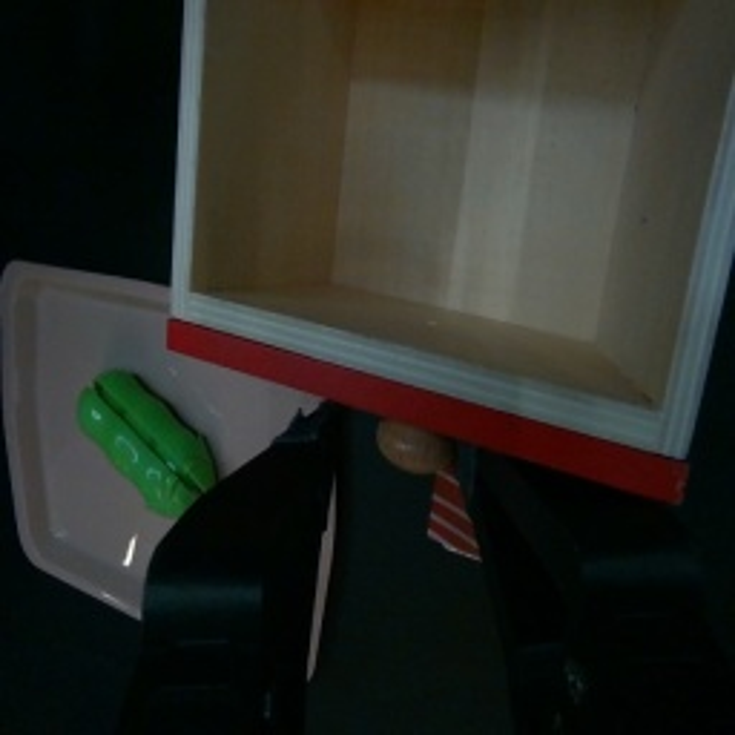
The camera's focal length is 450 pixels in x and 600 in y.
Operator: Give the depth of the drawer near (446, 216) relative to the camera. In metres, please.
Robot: 0.146 m
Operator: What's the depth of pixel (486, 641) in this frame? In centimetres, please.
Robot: 17.5 cm
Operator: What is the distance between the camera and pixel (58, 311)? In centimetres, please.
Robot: 23.5 cm
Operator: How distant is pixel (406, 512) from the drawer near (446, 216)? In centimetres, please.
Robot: 8.8 cm
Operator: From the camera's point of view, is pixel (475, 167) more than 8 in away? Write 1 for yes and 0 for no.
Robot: 0
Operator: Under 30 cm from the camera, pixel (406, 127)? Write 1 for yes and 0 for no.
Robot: 1
